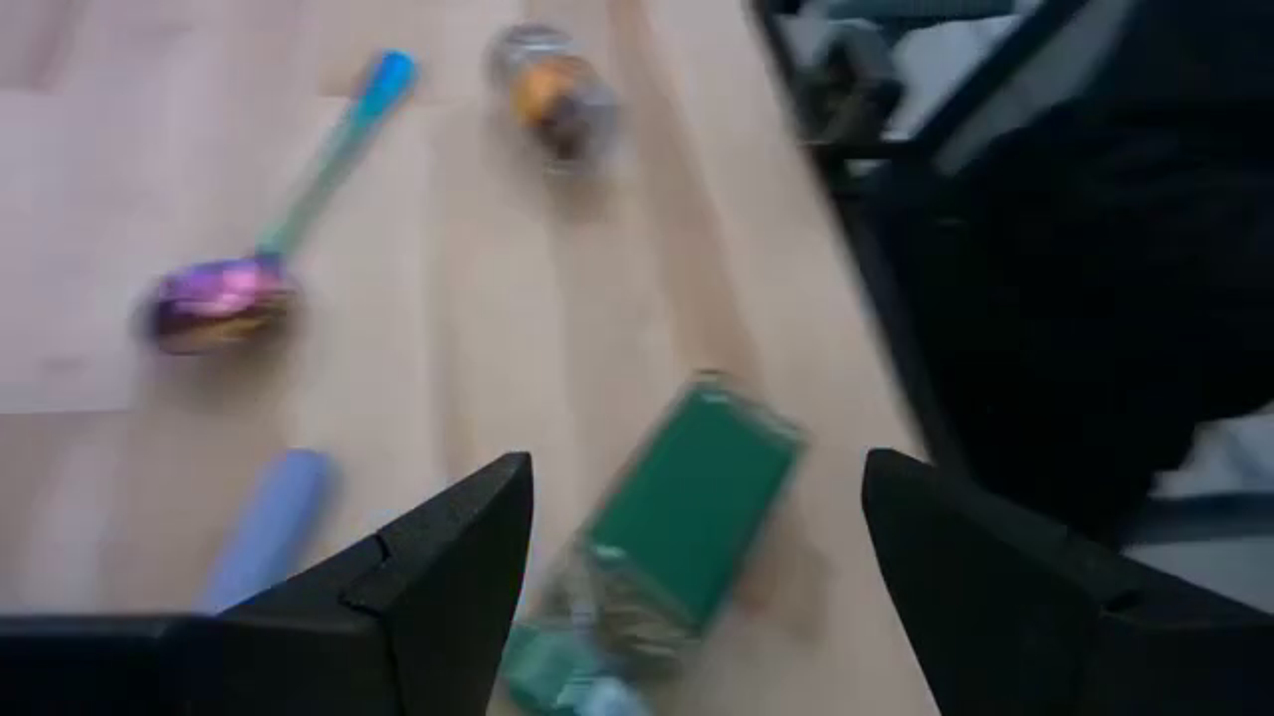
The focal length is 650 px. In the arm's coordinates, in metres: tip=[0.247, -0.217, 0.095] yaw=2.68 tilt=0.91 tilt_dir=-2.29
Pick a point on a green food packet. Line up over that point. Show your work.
Green food packet: at (685, 522)
Where the gripper would land: (600, 564)
Offset right in the image ≈ 0.023 m
Offset up in the image ≈ 0.012 m
Image right, in the arm's axes = (cos(yaw), sin(yaw)) = (cos(2.68), sin(2.68)) = (-0.895, 0.445)
Image up, in the arm's axes = (-sin(yaw), cos(yaw)) = (-0.445, -0.895)
Move = offset right × image right + offset up × image up = 0.023 × (-0.895, 0.445) + 0.012 × (-0.445, -0.895) = (-0.026, -0.001) m
Goal = tip + move = (0.247, -0.217) + (-0.026, -0.001) = (0.221, -0.218) m
Distance to move = √((-0.026)² + (-0.001)²) = 0.026 m
Already lined up (within 0.02 m)? 0.026 ≥ 0.02, so no
